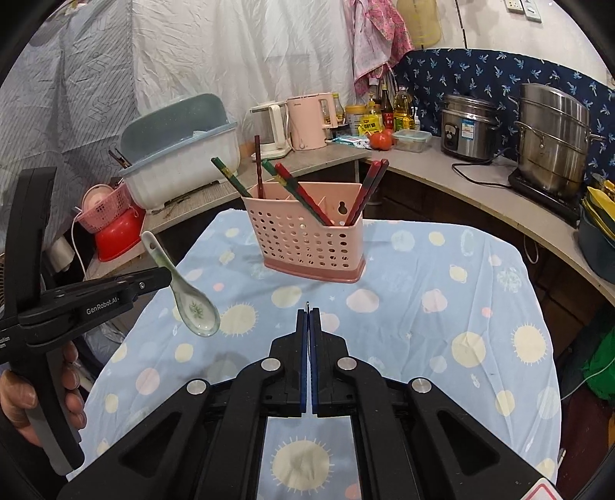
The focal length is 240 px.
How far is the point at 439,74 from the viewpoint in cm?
80.1

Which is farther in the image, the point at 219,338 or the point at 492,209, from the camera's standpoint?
the point at 492,209

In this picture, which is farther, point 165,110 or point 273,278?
point 165,110

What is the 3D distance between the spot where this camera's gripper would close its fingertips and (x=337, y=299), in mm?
236

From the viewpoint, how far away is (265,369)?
0.238 ft

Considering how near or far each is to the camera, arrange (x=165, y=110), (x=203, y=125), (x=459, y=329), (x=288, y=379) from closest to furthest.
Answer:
(x=288, y=379) < (x=459, y=329) < (x=165, y=110) < (x=203, y=125)

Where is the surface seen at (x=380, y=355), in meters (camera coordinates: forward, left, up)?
(0.275, -0.090, -0.122)

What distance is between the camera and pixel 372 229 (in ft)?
1.504

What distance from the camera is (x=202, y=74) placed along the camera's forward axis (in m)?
0.658

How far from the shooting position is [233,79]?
736 millimetres

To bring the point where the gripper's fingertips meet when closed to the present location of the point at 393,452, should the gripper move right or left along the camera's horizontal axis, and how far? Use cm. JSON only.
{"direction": "right", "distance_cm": 1.8}

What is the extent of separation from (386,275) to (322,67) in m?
1.095

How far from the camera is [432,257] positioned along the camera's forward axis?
0.386 metres

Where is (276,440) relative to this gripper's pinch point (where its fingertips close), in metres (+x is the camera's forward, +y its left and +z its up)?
(0.078, 0.038, -0.166)

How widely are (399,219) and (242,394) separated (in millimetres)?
1026

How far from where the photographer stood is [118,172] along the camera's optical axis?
0.523 meters

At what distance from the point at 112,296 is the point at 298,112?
91.7 centimetres

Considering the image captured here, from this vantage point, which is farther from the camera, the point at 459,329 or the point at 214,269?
the point at 214,269

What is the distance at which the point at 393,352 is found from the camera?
0.898 ft

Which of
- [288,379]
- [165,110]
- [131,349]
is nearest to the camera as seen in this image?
[288,379]

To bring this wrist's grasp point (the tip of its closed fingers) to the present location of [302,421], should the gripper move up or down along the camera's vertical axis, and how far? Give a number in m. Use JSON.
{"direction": "down", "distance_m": 0.148}

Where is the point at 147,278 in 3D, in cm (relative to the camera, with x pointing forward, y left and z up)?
(16.0, 13.0, -1.6)

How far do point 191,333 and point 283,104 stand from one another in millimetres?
850

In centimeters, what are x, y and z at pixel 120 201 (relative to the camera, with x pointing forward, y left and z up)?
(63.8, 67.4, 20.5)

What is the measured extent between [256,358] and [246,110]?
0.969 meters

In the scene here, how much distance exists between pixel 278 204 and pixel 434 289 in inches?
10.78

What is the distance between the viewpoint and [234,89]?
76.7 centimetres
